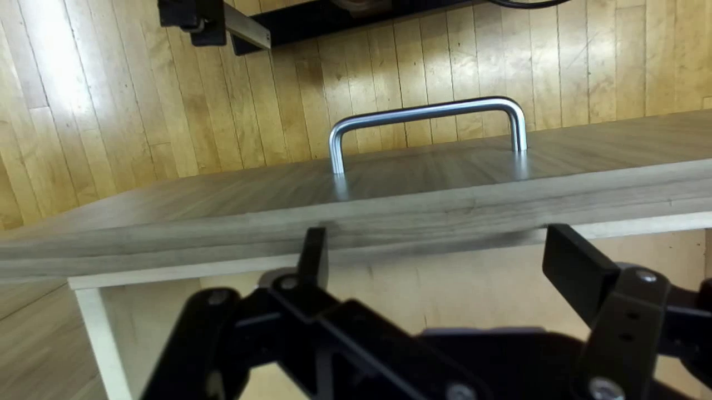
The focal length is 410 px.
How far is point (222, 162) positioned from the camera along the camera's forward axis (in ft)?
3.33

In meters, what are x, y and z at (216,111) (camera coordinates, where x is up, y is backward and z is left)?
(0.213, -0.982, 0.344)

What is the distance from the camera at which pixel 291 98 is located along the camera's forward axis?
0.96 meters

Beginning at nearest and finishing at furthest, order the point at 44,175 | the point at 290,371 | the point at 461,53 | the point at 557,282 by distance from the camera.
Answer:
the point at 290,371 < the point at 557,282 < the point at 461,53 < the point at 44,175

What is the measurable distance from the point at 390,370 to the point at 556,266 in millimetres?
102

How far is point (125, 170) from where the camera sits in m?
1.04

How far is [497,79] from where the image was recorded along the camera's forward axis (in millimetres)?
911

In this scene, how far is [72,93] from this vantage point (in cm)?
99.8

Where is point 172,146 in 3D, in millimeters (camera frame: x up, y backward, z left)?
(132, -1014, 464)

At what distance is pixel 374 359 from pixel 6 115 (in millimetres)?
1320

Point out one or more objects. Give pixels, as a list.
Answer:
- handle [428,112]

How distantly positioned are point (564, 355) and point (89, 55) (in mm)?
1181

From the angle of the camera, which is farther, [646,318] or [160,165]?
[160,165]

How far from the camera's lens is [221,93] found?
970 mm

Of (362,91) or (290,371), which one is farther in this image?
(362,91)

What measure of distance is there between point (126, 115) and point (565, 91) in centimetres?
103.3

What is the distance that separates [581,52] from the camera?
0.88m

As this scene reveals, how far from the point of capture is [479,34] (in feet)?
2.92
